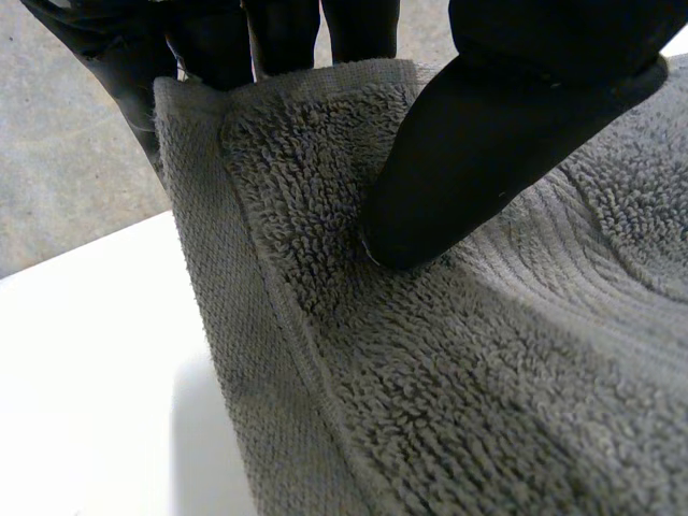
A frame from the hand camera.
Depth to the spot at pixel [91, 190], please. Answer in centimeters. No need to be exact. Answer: About 50 cm.
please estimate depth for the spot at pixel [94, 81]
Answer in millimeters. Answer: It's about 465 mm away.
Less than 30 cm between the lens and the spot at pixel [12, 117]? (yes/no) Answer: No
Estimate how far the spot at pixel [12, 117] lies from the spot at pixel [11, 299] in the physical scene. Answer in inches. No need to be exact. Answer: 8 in
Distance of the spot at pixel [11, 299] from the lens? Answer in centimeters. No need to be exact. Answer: It's 41 cm away.
